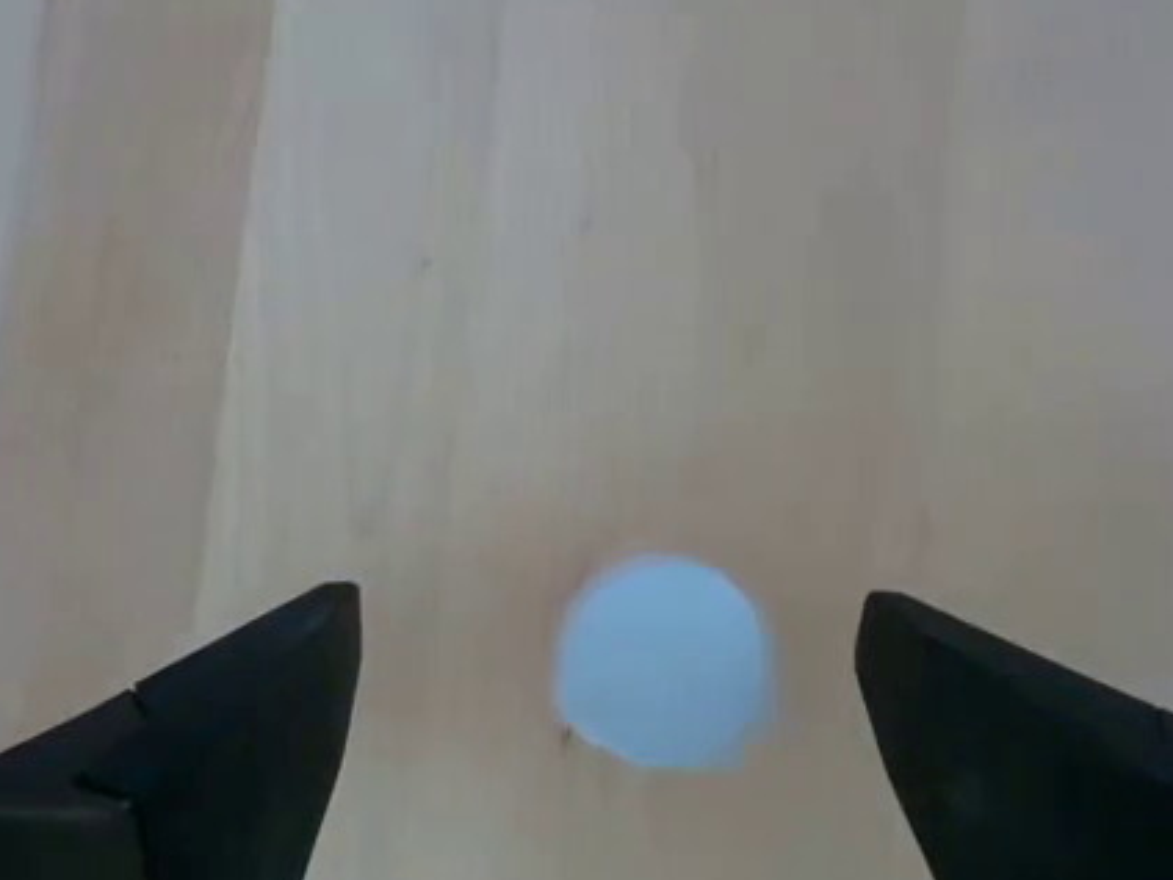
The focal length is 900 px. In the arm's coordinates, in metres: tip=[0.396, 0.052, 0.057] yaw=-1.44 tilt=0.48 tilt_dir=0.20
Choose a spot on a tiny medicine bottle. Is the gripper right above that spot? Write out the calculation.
Tiny medicine bottle: pixel (662, 662)
Where the gripper would land: (613, 632)
Offset right in the picture ≈ 0.007 m
Offset up in the picture ≈ -0.004 m
Picture right, in the arm's axes = (cos(yaw), sin(yaw)) = (cos(-1.44), sin(-1.44)) = (0.130, -0.991)
Picture up, in the arm's axes = (-sin(yaw), cos(yaw)) = (0.991, 0.130)
Move = offset right × picture right + offset up × picture up = 0.007 × (0.130, -0.991) + (-0.004) × (0.991, 0.130) = (-0.003, -0.007) m
Target = tip + move = (0.396, 0.052) + (-0.003, -0.007) = (0.393, 0.045) m
Length of the move = √((-0.003)² + (-0.007)²) = 0.008 m
Lined up (within 0.02 m)? 0.008 < 0.02, so yes
